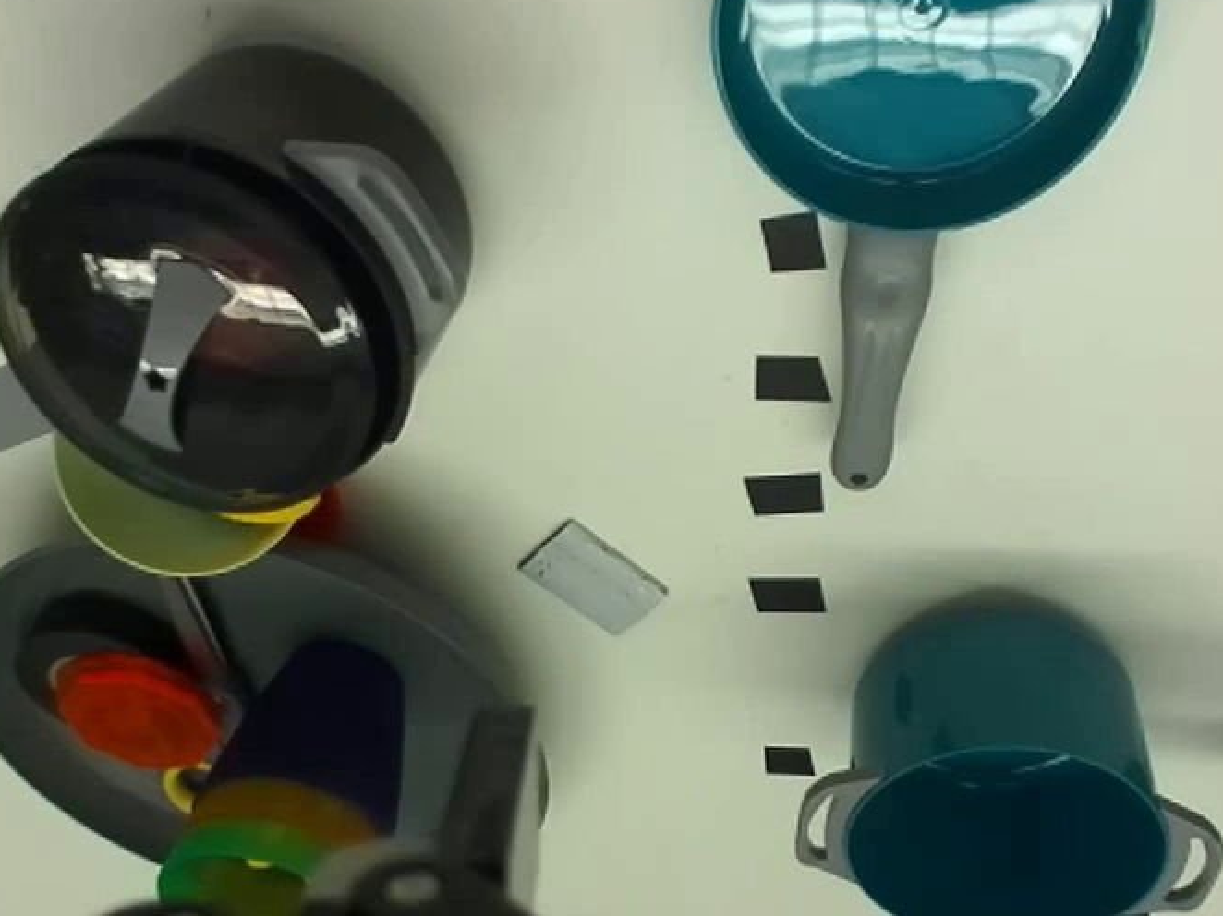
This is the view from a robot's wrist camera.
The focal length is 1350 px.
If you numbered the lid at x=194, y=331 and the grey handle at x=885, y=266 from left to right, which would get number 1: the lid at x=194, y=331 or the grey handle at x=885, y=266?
the lid

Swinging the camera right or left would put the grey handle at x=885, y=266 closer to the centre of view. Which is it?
right

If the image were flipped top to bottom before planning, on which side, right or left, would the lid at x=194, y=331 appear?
left

